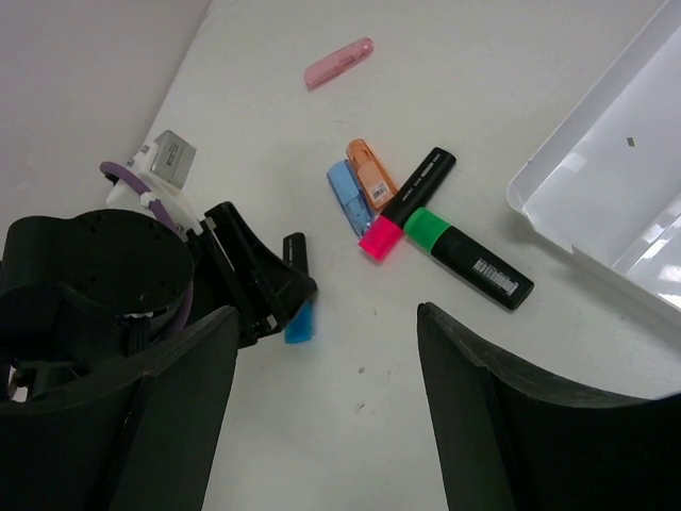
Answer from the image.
1. Nudging the white tray at (x=599, y=191) so it sits nearer the image's vertical centre line means moving it which way, right or left?
left
2. Which direction in the camera image, right or left, would you advise sending the gripper so it ends up farther from the pink cap at (x=384, y=234)?
left
